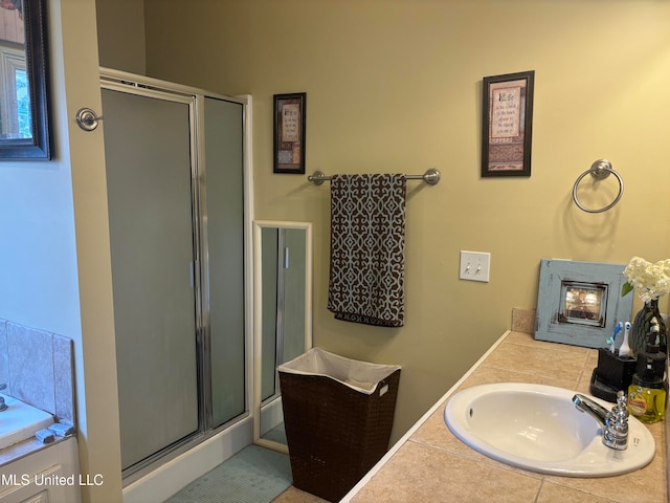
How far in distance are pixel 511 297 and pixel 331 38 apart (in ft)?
4.53

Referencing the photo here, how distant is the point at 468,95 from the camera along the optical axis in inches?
77.0

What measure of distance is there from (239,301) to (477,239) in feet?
4.11

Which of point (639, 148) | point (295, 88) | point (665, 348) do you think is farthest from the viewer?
point (295, 88)

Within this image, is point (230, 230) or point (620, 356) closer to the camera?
point (620, 356)

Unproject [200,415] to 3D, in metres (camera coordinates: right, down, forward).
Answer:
(-0.65, 0.80, 2.39)

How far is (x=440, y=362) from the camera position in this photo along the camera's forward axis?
2.14 meters

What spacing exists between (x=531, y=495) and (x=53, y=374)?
146 centimetres

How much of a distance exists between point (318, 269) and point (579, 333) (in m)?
1.17

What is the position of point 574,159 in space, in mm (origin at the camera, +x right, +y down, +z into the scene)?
(869, -333, 1789)

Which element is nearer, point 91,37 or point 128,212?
point 91,37

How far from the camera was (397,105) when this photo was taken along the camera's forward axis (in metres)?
2.12

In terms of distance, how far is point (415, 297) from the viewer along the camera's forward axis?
216 cm

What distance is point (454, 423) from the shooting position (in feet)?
3.86

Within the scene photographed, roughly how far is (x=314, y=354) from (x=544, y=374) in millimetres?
1186

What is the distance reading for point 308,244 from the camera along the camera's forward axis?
7.89ft

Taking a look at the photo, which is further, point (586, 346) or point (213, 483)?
point (213, 483)

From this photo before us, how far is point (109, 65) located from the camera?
8.64ft

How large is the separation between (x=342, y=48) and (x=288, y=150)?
0.53 metres

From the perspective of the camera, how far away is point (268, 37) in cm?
241

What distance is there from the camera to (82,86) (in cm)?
149

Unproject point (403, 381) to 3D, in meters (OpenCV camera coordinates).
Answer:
(0.31, 0.60, 2.25)

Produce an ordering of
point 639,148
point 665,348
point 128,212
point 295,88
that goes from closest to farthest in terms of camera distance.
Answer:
point 665,348 < point 639,148 < point 128,212 < point 295,88
